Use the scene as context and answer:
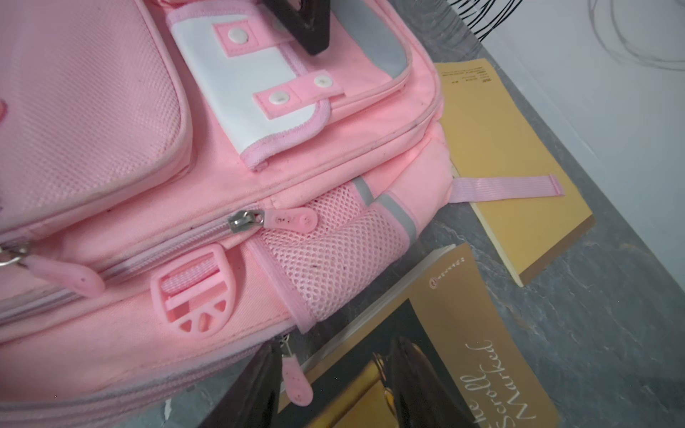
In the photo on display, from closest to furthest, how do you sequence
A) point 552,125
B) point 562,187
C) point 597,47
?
point 562,187
point 597,47
point 552,125

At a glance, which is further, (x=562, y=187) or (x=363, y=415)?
(x=562, y=187)

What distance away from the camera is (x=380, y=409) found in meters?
0.144

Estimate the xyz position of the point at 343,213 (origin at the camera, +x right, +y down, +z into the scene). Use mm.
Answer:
(5, 0, 146)

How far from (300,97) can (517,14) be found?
1.445 ft

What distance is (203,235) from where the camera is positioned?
0.112 m

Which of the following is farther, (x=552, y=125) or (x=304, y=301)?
(x=552, y=125)

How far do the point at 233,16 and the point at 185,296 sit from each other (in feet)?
0.550

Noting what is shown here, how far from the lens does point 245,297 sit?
0.381 feet

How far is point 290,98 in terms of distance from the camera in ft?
0.474

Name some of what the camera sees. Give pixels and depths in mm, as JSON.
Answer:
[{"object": "brown-and-black book", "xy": [444, 334], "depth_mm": 171}, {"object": "side zipper", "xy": [167, 244], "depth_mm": 106}, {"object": "white flap panel", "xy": [237, 85], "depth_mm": 141}, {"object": "pink strap", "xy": [507, 187], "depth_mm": 269}]

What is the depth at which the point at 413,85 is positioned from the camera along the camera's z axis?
0.203 meters

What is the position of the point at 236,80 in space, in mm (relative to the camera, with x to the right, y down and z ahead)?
(-58, -73, 142)

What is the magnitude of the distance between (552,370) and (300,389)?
9.10 inches

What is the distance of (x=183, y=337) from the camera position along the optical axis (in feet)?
0.343

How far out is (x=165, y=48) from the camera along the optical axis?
0.453 ft

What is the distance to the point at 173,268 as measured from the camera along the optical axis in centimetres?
10.8

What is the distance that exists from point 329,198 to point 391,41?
146mm
